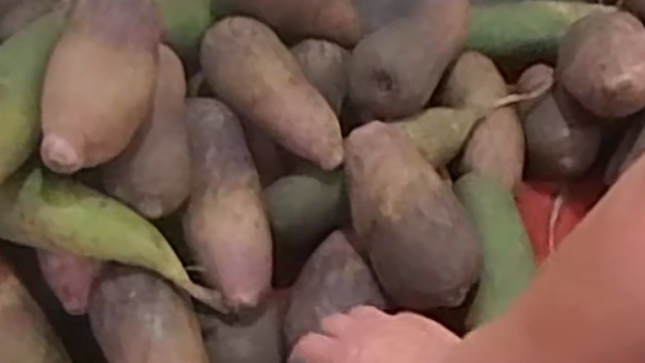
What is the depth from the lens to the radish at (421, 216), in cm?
66.2
